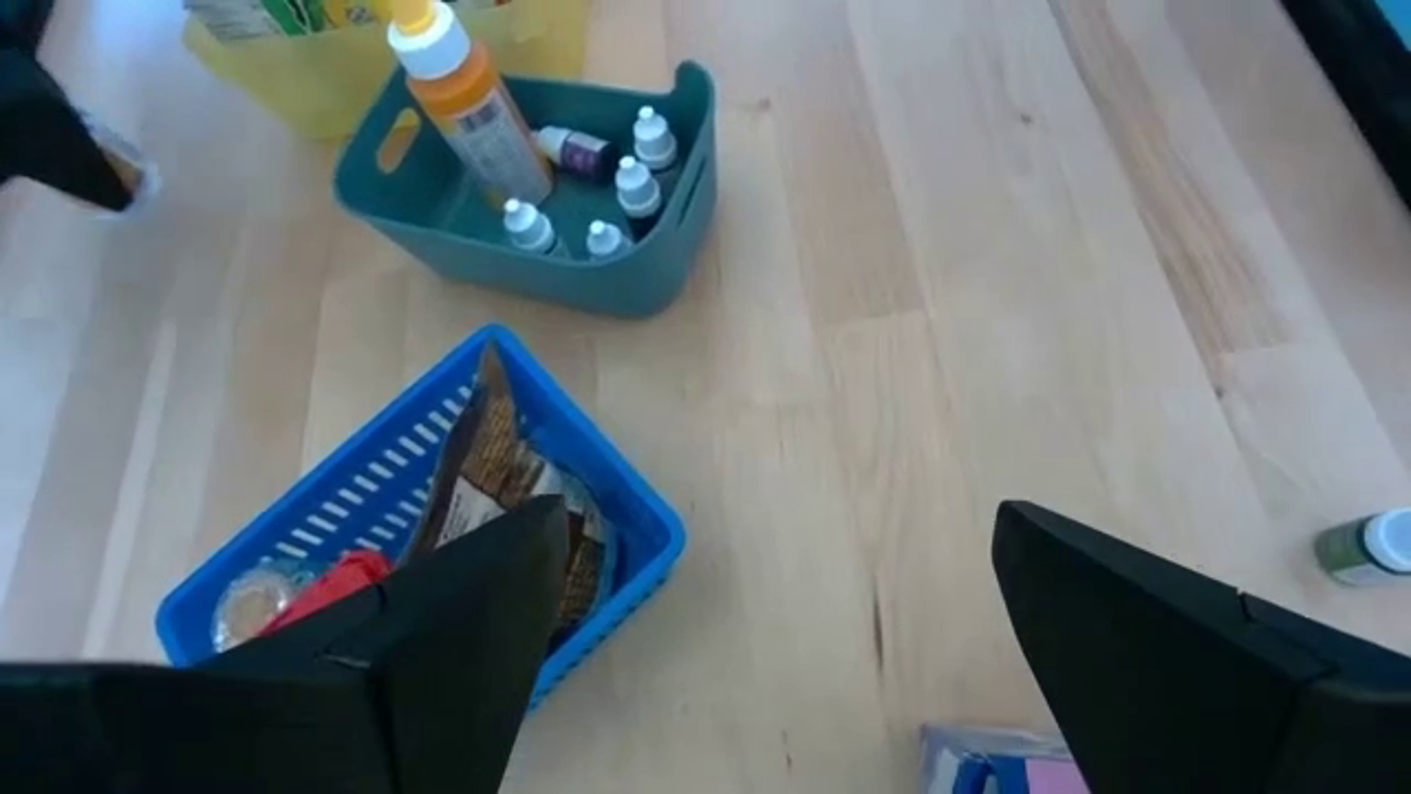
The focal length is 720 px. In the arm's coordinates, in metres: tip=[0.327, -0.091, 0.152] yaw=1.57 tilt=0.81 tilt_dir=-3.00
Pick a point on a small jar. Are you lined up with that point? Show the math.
Small jar: at (1363, 548)
Where the gripper would land, going straight down: (814, 652)
Error right in the picture ≈ 0.169 m
Error up in the picture ≈ 0.023 m
Picture right, in the arm's axes = (cos(yaw), sin(yaw)) = (cos(1.57), sin(1.57)) = (0.001, 1.000)
Picture up, in the arm's axes = (-sin(yaw), cos(yaw)) = (-1.000, 0.001)
Move = error right × picture right + error up × picture up = 0.169 × (0.001, 1.000) + 0.023 × (-1.000, 0.001) = (-0.023, 0.169) m
New position = tip + move = (0.327, -0.091) + (-0.023, 0.169) = (0.304, 0.078) m
Distance to move = √((-0.023)² + 0.169²) = 0.171 m
Lined up (within 0.02 m)? 0.171 ≥ 0.02, so no
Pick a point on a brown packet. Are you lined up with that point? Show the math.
Brown packet: at (492, 473)
Where the gripper would land, going straight down: (814, 652)
Error right in the picture ≈ -0.086 m
Error up in the picture ≈ 0.041 m
Picture right, in the arm's axes = (cos(yaw), sin(yaw)) = (cos(1.57), sin(1.57)) = (0.001, 1.000)
Picture up, in the arm's axes = (-sin(yaw), cos(yaw)) = (-1.000, 0.001)
Move = error right × picture right + error up × picture up = -0.086 × (0.001, 1.000) + 0.041 × (-1.000, 0.001) = (-0.041, -0.086) m
New position = tip + move = (0.327, -0.091) + (-0.041, -0.086) = (0.286, -0.177) m
Distance to move = √((-0.041)² + (-0.086)²) = 0.095 m
Lined up (within 0.02 m)? 0.095 ≥ 0.02, so no
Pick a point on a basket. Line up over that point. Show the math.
Basket: at (349, 508)
Where the gripper would land, going straight down: (814, 652)
Error right in the picture ≈ -0.167 m
Error up in the picture ≈ 0.050 m
Picture right, in the arm's axes = (cos(yaw), sin(yaw)) = (cos(1.57), sin(1.57)) = (0.001, 1.000)
Picture up, in the arm's axes = (-sin(yaw), cos(yaw)) = (-1.000, 0.001)
Move = error right × picture right + error up × picture up = -0.167 × (0.001, 1.000) + 0.050 × (-1.000, 0.001) = (-0.050, -0.167) m
New position = tip + move = (0.327, -0.091) + (-0.050, -0.167) = (0.277, -0.258) m
Distance to move = √((-0.050)² + (-0.167)²) = 0.174 m
Lined up to begin with (within 0.02 m)? 0.174 ≥ 0.02, so no
